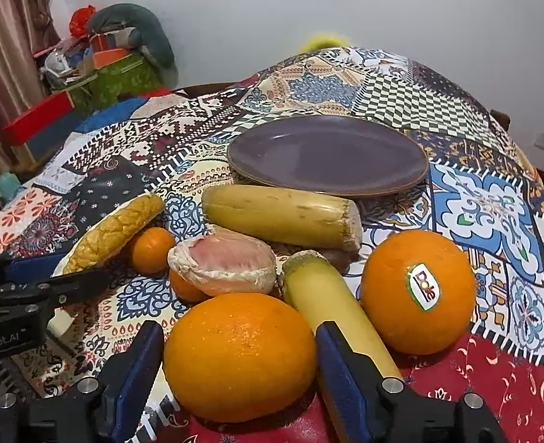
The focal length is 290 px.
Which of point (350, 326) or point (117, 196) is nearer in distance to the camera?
point (350, 326)

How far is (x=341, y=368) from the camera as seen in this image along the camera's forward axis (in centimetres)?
8.3

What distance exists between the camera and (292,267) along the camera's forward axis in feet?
0.521

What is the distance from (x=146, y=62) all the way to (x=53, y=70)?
0.599 metres

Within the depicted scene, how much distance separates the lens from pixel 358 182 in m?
0.237

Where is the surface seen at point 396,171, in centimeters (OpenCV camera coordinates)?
(11.3, -4.6, 24.9)

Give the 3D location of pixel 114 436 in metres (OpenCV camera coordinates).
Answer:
(-0.037, 0.052, 0.050)

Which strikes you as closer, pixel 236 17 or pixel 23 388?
pixel 23 388

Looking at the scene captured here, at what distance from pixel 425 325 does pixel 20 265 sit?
0.241 metres

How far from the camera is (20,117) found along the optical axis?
72.6cm

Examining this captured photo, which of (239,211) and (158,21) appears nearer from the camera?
(239,211)

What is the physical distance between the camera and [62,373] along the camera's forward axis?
119 millimetres

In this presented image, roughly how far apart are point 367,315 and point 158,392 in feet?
0.363

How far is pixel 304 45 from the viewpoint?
1283 millimetres

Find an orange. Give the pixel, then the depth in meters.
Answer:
(240, 354), 0.092 meters

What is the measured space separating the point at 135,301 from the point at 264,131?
23.3cm

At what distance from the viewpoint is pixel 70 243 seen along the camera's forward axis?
209 mm

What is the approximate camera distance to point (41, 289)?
0.371ft
